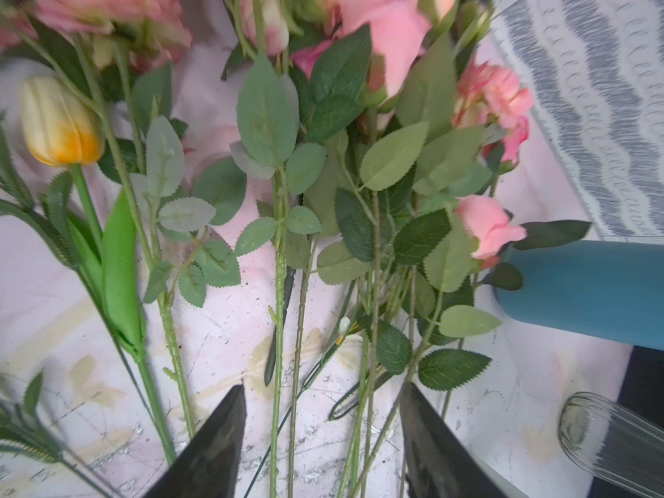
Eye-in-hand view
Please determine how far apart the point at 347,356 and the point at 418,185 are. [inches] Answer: Around 6.1 in.
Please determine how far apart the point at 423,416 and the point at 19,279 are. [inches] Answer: Around 8.8 in.
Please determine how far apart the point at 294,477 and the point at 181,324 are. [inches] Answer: Around 6.3 in.
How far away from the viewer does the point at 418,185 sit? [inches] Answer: The point at 418,185 sits about 8.1 in away.
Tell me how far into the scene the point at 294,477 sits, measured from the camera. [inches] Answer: About 9.6 in.
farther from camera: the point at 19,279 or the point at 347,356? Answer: The farther one is the point at 347,356.
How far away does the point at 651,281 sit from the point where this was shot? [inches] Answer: Close to 9.4 in.
